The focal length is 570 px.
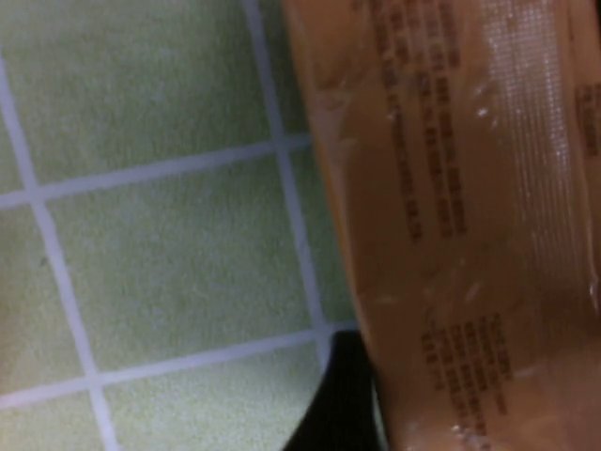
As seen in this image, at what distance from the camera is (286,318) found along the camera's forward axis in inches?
4.48

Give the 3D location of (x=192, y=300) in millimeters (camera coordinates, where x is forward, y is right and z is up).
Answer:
(110, -20, -13)

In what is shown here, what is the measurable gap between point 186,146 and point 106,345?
4.1 centimetres

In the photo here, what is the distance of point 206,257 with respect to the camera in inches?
4.29

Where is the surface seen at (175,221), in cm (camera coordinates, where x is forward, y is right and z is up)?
(10.7, -2.3, 0.2)

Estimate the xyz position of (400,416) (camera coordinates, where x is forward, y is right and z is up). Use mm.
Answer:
(97, 18, -31)

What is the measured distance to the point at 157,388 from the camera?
113mm

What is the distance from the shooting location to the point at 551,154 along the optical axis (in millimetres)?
93

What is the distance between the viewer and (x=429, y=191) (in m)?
0.091

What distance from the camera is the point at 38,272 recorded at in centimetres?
10.6

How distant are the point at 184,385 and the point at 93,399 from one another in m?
0.018

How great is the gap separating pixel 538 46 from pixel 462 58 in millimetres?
13

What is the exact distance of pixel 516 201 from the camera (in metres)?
0.093

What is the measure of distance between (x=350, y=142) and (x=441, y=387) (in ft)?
0.145

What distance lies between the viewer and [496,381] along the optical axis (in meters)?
0.097

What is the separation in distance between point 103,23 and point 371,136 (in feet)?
0.168

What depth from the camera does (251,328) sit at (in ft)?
0.370
